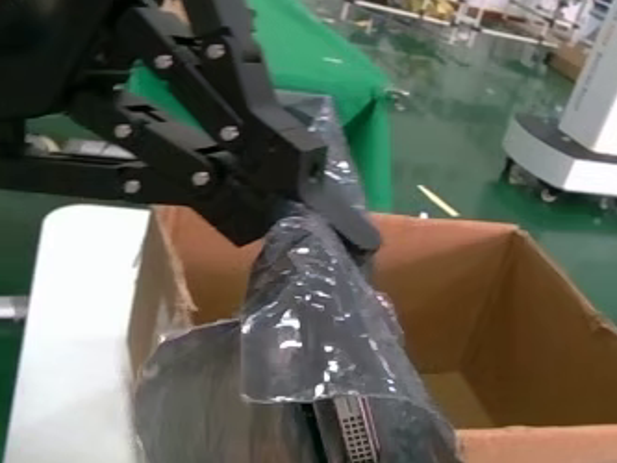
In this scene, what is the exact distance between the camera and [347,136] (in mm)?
1531

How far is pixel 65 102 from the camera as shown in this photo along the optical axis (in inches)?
8.44

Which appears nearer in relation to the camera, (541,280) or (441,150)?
(541,280)

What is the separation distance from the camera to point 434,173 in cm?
321.8

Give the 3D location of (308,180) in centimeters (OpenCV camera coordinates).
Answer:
(0.0, -1.4, 20.3)

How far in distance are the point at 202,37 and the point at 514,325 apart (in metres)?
0.48

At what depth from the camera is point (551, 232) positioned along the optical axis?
2.95 meters

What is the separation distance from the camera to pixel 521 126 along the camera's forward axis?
321.5 cm

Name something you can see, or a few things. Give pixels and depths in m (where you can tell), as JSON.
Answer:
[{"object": "cardboard box", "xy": [543, 384], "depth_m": 0.574}, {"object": "wrapped card", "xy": [321, 363]}]

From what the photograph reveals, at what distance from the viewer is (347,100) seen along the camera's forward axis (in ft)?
4.87

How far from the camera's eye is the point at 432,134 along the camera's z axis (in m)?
3.72

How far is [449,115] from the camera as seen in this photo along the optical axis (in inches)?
161.29

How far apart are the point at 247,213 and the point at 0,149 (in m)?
0.09

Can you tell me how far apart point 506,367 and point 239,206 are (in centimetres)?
47.4

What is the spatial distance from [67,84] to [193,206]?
5.1 centimetres

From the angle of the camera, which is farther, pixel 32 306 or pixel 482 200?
pixel 482 200

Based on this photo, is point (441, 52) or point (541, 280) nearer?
point (541, 280)

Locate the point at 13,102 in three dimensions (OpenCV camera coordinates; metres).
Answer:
(-0.087, -0.038, 0.215)
